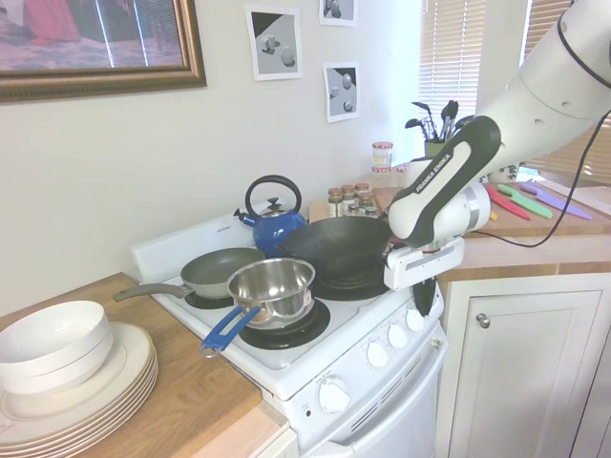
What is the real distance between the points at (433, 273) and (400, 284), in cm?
9.1
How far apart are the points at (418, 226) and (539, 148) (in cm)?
19.4
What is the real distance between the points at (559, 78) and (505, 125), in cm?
7.3
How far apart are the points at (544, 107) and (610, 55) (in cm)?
7.3
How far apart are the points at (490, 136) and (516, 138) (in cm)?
2.9
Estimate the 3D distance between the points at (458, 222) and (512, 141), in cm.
18.0
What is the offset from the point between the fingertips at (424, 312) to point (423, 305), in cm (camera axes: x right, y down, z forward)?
-1.0, -2.0, -2.4
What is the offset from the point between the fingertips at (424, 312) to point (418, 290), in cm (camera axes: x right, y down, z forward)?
-2.3, -5.4, -3.5
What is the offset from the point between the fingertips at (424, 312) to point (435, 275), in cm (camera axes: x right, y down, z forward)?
1.5, -8.7, -3.1
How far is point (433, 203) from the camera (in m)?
0.555
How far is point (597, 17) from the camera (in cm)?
36.3
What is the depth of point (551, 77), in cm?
40.9
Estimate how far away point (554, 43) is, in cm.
40.2
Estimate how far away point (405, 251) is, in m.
0.745
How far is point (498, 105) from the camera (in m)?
0.471
